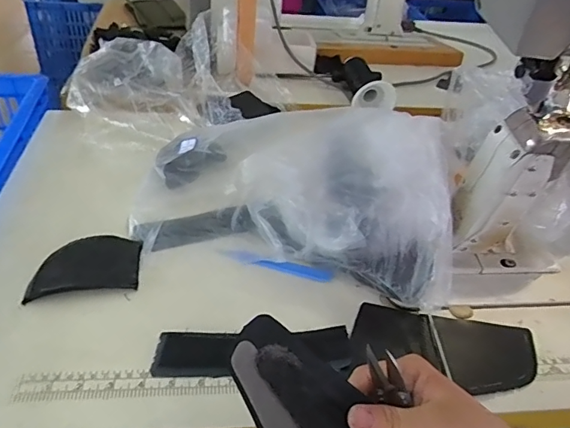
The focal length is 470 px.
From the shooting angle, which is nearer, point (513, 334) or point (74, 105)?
point (513, 334)

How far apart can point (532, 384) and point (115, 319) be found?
0.393 meters

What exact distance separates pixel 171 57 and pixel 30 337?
48.1cm

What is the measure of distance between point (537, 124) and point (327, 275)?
24.6cm

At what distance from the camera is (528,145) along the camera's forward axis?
44.3 centimetres

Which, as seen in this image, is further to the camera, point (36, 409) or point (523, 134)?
point (523, 134)

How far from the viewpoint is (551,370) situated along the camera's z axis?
45.7 centimetres

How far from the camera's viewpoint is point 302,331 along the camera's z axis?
459 millimetres

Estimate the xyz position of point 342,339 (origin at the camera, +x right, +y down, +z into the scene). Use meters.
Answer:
(0.053, 0.117, 0.444)

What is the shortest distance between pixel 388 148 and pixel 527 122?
125 mm

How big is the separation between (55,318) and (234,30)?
1.853 feet

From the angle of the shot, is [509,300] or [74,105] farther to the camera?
[74,105]

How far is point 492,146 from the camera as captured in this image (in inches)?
18.37

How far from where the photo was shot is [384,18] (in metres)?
1.024

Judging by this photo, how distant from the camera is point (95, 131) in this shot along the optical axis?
659 millimetres

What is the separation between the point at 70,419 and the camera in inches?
14.42

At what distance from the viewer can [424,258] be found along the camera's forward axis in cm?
44.6

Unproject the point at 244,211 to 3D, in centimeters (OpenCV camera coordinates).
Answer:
(-4.8, -0.3, 55.4)

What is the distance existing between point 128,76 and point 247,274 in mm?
379

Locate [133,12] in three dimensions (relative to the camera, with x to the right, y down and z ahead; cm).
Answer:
(-34.0, -44.9, 104.9)

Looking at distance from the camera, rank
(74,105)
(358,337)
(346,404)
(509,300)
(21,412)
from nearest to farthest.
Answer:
(346,404) → (21,412) → (358,337) → (509,300) → (74,105)

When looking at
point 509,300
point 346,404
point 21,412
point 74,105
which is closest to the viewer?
point 346,404

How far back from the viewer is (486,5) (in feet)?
1.309
